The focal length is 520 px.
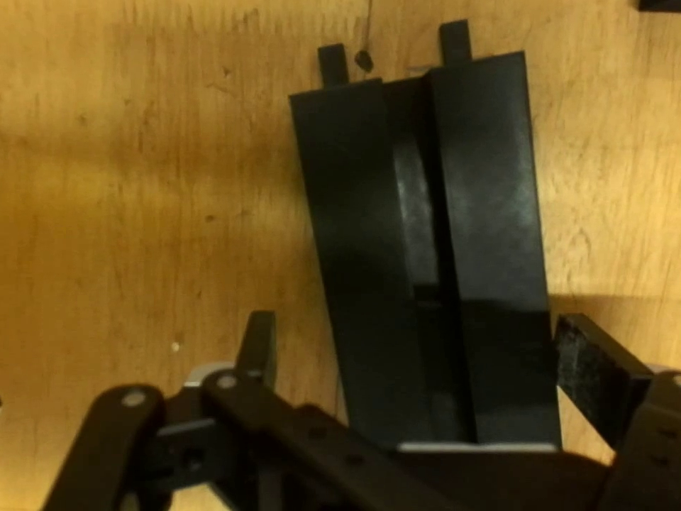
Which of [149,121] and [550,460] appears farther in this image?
[149,121]

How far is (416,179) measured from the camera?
152mm

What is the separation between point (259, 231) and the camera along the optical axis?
162mm

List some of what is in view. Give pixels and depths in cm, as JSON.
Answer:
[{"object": "desk", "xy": [103, 234], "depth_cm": 16.1}, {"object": "black strip", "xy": [425, 241], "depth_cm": 15.5}]

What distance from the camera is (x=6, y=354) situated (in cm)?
16.8

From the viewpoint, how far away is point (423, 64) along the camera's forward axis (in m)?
0.154

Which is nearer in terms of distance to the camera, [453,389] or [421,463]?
[421,463]

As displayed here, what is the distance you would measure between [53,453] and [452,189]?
0.160 m

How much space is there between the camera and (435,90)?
0.463ft

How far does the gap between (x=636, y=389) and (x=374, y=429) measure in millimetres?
73

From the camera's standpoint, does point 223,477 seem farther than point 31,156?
No

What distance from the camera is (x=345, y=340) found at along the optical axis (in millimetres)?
156

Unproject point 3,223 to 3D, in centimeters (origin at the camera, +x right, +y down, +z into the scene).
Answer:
(-10.6, -1.0, 15.9)

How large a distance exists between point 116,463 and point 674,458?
0.305 feet

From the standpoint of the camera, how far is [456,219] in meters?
0.148

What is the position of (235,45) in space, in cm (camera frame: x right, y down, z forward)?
(-3.1, -6.1, 15.1)

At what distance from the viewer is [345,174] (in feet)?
0.482

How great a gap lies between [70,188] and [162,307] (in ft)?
0.152
